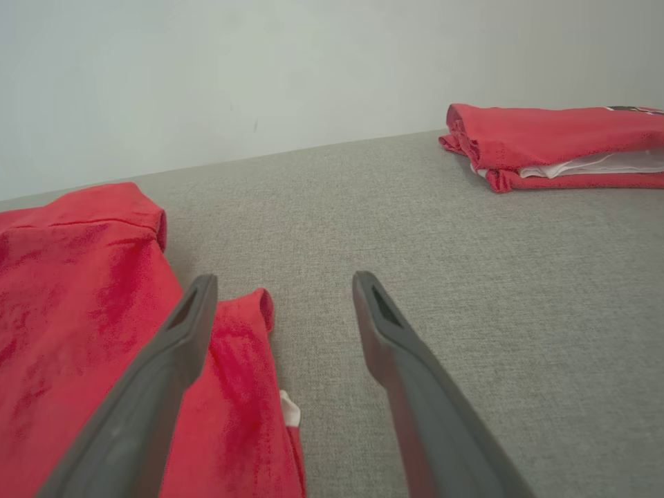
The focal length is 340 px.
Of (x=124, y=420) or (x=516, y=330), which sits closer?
(x=124, y=420)

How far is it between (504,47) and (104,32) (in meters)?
0.606

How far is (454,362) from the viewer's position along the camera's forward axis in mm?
160

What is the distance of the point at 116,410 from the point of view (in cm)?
5.7

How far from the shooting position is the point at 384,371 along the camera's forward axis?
0.082 m

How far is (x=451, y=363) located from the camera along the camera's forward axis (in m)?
0.159

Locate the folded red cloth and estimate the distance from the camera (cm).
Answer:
(581, 137), 27.1 cm

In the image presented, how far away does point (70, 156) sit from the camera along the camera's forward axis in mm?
599

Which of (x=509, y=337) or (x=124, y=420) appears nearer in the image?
(x=124, y=420)

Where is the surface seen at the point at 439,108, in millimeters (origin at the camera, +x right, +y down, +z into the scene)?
(171, -226, 580)

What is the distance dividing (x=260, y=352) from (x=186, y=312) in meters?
0.071

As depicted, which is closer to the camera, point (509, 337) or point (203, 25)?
point (509, 337)

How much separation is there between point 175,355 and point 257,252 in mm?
166

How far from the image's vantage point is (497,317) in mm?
179

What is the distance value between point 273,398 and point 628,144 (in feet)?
0.967

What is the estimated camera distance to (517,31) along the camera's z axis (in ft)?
1.728

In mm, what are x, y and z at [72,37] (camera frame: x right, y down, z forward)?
(-407, -336, 503)

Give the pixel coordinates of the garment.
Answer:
(7, 310)

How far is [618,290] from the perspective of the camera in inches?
7.40
